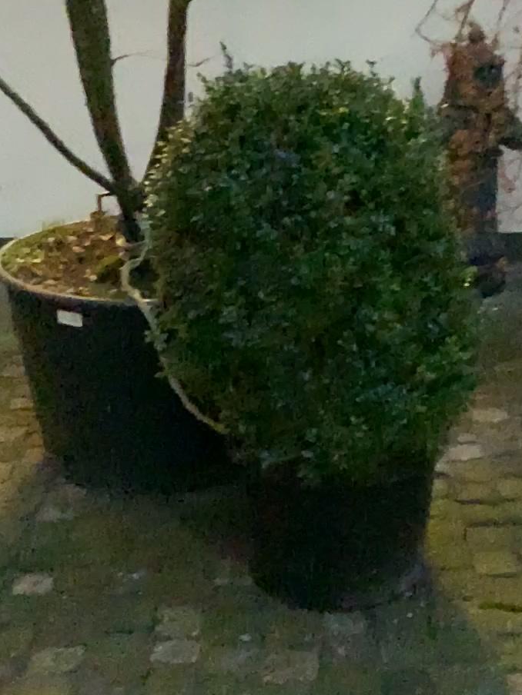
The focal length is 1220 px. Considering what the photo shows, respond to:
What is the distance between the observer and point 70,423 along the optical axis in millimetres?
2796

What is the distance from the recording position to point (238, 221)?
204 cm

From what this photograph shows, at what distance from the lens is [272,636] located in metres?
2.27

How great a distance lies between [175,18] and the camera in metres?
2.43

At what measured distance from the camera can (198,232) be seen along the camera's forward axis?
2.11m

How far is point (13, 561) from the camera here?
2556 mm

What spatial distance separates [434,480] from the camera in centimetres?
287

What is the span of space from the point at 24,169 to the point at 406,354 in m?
2.73

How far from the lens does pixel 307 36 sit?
426 cm

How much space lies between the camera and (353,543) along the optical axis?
7.60 feet

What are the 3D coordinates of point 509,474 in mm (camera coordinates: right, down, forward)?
(590, 302, 2898)

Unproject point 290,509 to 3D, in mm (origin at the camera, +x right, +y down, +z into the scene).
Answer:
(55, 302, 2299)

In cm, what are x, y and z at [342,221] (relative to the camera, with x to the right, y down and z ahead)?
(13, -21, 202)
